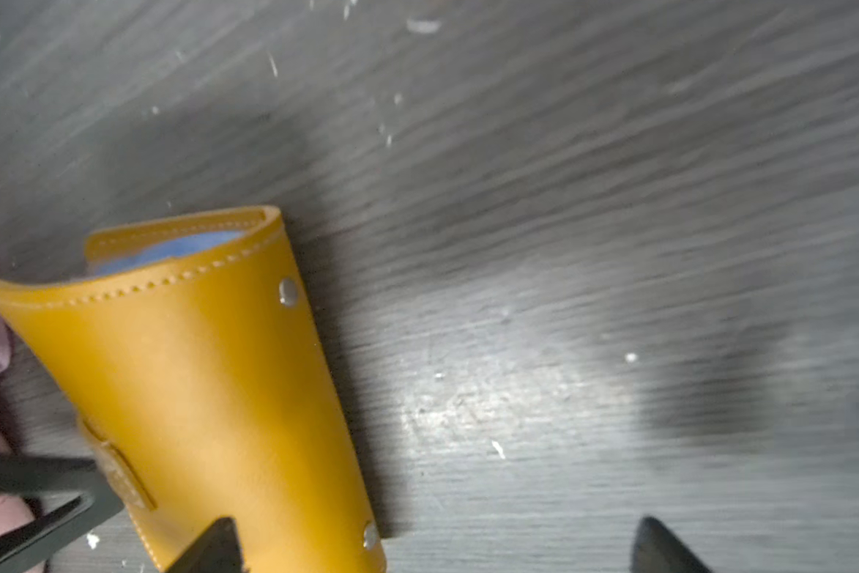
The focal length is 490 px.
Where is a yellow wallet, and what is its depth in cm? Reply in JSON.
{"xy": [179, 349], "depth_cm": 10.8}
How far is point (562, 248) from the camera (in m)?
0.105
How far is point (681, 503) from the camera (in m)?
0.113
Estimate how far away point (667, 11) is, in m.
0.085
